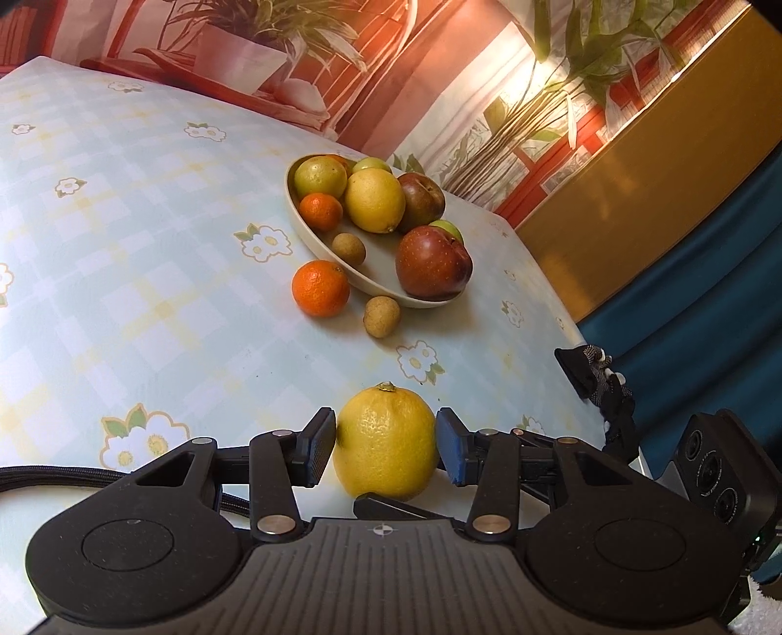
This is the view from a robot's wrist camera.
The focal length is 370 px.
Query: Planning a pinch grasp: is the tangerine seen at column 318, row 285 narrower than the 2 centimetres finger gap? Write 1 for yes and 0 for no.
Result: 0
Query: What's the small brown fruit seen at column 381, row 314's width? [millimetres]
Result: I'd say 25 millimetres.
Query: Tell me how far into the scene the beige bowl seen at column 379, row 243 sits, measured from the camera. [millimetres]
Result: Roughly 335 millimetres.
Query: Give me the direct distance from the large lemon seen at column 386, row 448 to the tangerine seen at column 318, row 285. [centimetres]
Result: That's roughly 11.5 centimetres.
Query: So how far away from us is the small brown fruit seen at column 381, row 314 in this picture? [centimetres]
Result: Roughly 25.1 centimetres.
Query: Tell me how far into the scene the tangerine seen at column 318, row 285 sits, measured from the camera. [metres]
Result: Around 0.222 metres.
